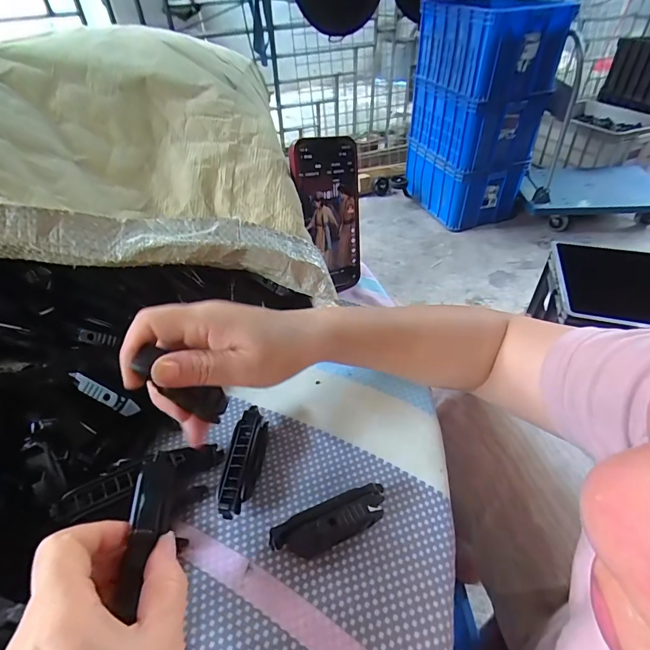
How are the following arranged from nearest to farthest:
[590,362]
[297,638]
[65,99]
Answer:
[297,638]
[590,362]
[65,99]

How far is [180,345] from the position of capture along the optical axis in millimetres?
232

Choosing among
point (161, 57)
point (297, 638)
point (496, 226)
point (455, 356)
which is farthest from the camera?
point (496, 226)

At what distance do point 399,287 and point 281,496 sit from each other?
5.337 ft

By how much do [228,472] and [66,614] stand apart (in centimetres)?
12.9

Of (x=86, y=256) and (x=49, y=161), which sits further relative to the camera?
(x=49, y=161)

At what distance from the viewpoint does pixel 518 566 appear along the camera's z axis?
39.9 centimetres

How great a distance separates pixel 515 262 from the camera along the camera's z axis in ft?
6.418

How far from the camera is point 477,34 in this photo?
5.312 feet

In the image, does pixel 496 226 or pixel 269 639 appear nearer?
pixel 269 639

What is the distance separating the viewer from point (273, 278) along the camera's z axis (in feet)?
1.176

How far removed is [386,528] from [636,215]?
2.613 m

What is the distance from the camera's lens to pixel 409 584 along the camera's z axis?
243mm

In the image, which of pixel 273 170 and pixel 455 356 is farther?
pixel 273 170

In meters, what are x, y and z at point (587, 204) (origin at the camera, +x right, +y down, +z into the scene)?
(1.445, -0.662, 2.171)

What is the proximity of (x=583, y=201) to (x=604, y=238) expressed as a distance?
0.824ft

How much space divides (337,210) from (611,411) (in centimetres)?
30.0

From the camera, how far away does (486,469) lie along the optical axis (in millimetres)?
405

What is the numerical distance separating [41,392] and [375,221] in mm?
2251

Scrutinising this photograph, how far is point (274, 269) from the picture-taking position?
1.126 feet

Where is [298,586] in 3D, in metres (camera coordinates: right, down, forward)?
(-0.017, 0.162, 0.244)

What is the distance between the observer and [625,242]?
7.303 feet

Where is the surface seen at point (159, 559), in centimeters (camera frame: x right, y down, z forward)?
(-8.2, 11.7, 19.6)
